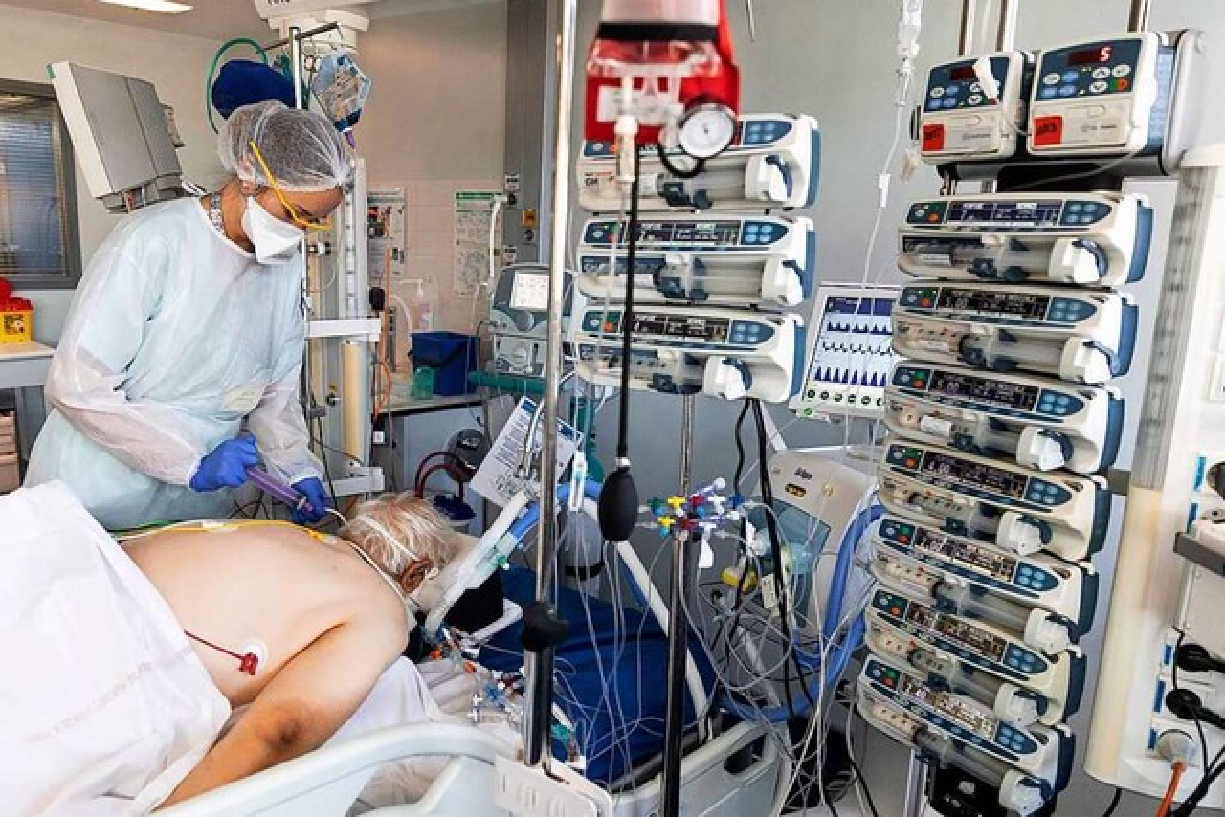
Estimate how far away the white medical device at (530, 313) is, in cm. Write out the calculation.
Opposite edges: (532, 263), (533, 377)
True span ≈ 34.7 cm
Span in the image = √((533 − 532)² + (377 − 263)²) = 114 px
Focal length ≈ 860 px
Depth = focal length × true span / span in the image = 860 × 34.7 / 114 = 261.8 cm
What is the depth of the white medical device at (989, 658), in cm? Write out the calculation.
Opposite edges: (866, 625), (1083, 691)
True span ≈ 37.1 cm
Span in the image = √((1083 − 866)² + (691 − 625)²) = 227 px
Depth = focal length × true span / span in the image = 860 × 37.1 / 227 = 140.6 cm
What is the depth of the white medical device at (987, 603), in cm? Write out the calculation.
Opposite edges: (872, 561), (1077, 643)
True span ≈ 36.7 cm
Span in the image = √((1077 − 872)² + (643 − 561)²) = 221 px
Depth = focal length × true span / span in the image = 860 × 36.7 / 221 = 142.8 cm
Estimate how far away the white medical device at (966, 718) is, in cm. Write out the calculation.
Opposite edges: (864, 660), (1072, 765)
True span ≈ 38.0 cm
Span in the image = √((1072 − 864)² + (765 − 660)²) = 233 px
Depth = focal length × true span / span in the image = 860 × 38.0 / 233 = 140.3 cm
